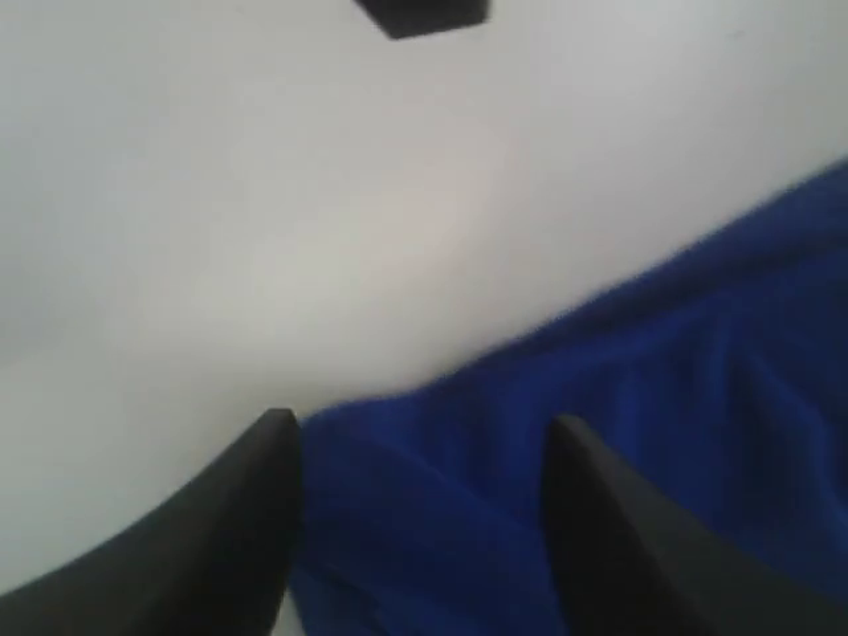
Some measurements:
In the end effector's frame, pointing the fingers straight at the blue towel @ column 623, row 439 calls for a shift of 7.5 cm to the right and 6.1 cm down.
